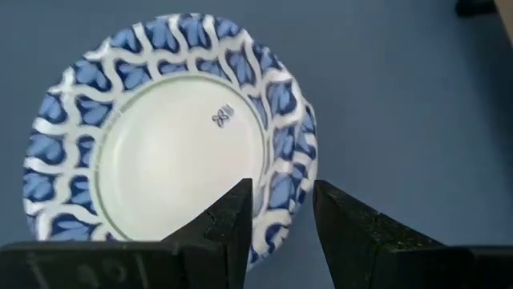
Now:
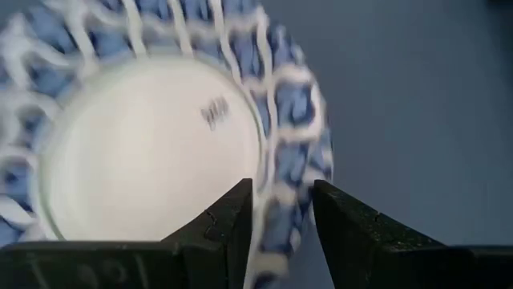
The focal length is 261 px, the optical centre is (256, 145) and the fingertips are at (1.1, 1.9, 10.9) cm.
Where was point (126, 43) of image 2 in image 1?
[147, 75]
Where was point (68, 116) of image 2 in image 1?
[111, 138]
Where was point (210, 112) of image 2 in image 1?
[219, 117]
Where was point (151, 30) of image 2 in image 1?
[165, 62]
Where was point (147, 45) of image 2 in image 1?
[163, 73]
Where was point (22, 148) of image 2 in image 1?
[82, 169]
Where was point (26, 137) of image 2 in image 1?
[84, 160]
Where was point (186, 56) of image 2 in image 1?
[194, 76]
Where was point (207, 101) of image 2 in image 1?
[215, 110]
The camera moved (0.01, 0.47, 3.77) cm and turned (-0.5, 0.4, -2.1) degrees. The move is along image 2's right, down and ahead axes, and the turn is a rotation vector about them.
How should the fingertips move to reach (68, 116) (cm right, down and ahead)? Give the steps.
In image 1: (111, 138)
Lens distortion: small
Without the rotation = (111, 138) rotated by (0.5, -0.4, 2.1) degrees = (109, 130)
Shift in x = 109 − 68 = 41 px
Pixels from centre = 109 − 256 = -147 px
Depth = (focal length × move right − pixels from centre × move ahead) / shift = (261 × 0.01 − (-147) × 3.77) / 41 = (2.61 − (-554.19)) / 41 = 556.8 / 41 = 13.6 cm
Right of the camera = (x − centre x) × depth / focal length = (68 − 256) × 13.6 / 261 = -9.8 cm
Down from the camera = (y − centre y) × depth / focal length = (116 − 145) × 13.6 / 261 = -1.5 cm
Offset = (right, down, depth) − fingertips = (-9.8, -1.5, 13.6) − (1.1, 1.9, 10.9) = (-10.9, -3.4, 2.7) cm
Would the fingertips close on that exact spot? no
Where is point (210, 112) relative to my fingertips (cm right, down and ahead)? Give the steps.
In image 1: (219, 117)
Lens distortion: small
Without the rotation = (219, 117) rotated by (0.5, -0.4, 2.1) degrees = (218, 113)
Shift in x = 218 − 210 = 8 px, too small to triangulate
Depth by eye ≈ 14.2 cm
Right of the camera = (x − centre x) × depth / focal length = (210 − 256) × 14.2 / 261 = -2.5 cm
Down from the camera = (y − centre y) × depth / focal length = (112 − 145) × 14.2 / 261 = -1.8 cm
Offset = (right, down, depth) − fingertips = (-2.5, -1.8, 14.2) − (1.1, 1.9, 10.9) = (-3.6, -3.7, 3.3) cm
Would the fingertips close on that exact spot? no
